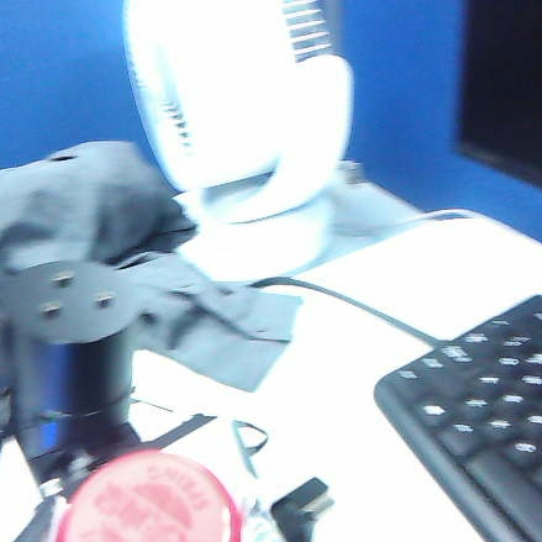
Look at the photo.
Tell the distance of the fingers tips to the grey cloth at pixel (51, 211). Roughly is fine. roughly 413 millimetres
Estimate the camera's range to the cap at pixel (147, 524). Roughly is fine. roughly 88 millimetres
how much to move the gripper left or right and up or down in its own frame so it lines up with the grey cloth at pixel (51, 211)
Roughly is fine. left 129 millimetres; down 115 millimetres
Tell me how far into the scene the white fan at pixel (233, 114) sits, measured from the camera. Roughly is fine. roughly 491 millimetres
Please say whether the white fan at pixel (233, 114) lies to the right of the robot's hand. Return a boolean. true
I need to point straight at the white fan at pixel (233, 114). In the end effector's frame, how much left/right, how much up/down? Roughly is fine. right 26 millimetres; down 48 millimetres
